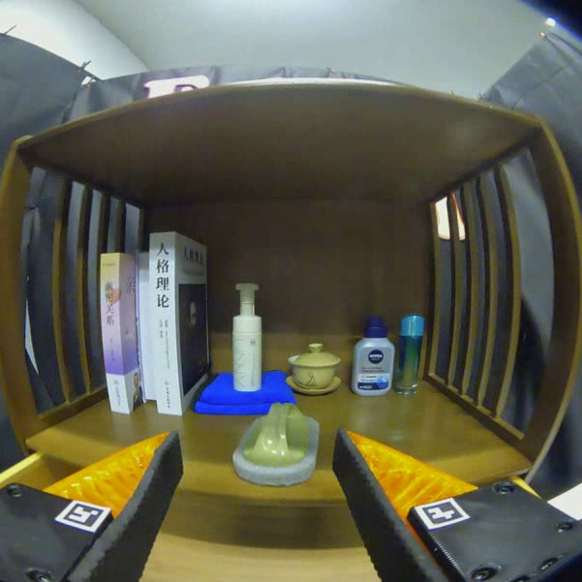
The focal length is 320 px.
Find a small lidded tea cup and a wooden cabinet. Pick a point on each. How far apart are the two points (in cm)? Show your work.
Small lidded tea cup: pixel (314, 368), depth ≈ 45.2 cm
Wooden cabinet: pixel (8, 291), depth ≈ 24.6 cm
Offset in the image plane ≈ 35.4 cm
Depth offset = 45.2 - 24.6 = 20.6 cm
Straight-line distance = sqrt(offset in the image plane^2 + depth offset^2) = sqrt(35.4^2 + 20.6^2) = 41.0 cm
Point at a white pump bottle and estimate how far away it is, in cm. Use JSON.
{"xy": [247, 337], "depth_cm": 45.1}
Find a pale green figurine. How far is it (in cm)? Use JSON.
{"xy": [279, 435], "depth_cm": 25.2}
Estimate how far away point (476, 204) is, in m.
0.343
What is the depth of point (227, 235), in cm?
55.3
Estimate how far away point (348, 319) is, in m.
0.542
